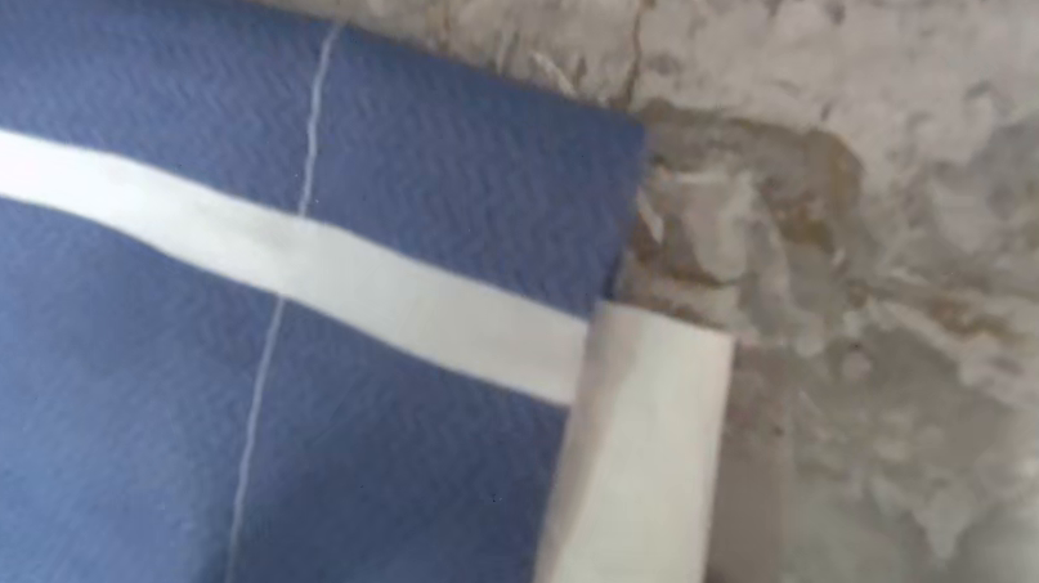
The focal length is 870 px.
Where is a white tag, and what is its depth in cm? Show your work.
Position in the image: (632, 502)
Edge pixels: (550, 514), (708, 548)
Size in pixels = √((708 − 550)² + (548 − 514)²) = 162 px
Actual size ≈ 1.8 cm
Distance = focal length × actual size / size in pixels = 870 × 1.8 / 162 = 9.7 cm
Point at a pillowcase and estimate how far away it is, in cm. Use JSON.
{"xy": [18, 373], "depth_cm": 10.4}
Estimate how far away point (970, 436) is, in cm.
8.8
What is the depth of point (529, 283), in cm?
8.8
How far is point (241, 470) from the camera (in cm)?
9.8
